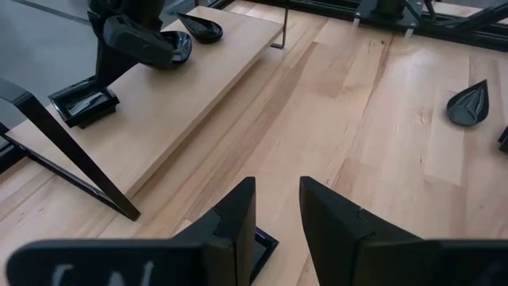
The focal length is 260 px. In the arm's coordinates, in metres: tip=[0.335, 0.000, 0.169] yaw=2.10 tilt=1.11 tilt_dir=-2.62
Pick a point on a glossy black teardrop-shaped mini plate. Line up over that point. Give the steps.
Glossy black teardrop-shaped mini plate: pixel (468, 104)
Where the gripper would land: below the picture
Error right in the picture ≈ 0.303 m
Error up in the picture ≈ 0.239 m
Picture right, in the arm's axes = (cos(yaw), sin(yaw)) = (cos(2.10), sin(2.10)) = (-0.505, 0.863)
Picture up, in the arm's axes = (-sin(yaw), cos(yaw)) = (-0.863, -0.505)
Move = error right · picture right + error up · picture up = 0.303 · (-0.505, 0.863) + 0.239 · (-0.863, -0.505) = (-0.359, 0.141) m
Target = tip + move = (0.335, 0.000) + (-0.359, 0.141) = (-0.024, 0.141) m
Distance to move = √((-0.359)² + 0.141²) = 0.386 m
Already lined up (within 0.02 m)? 0.386 ≥ 0.02, so no
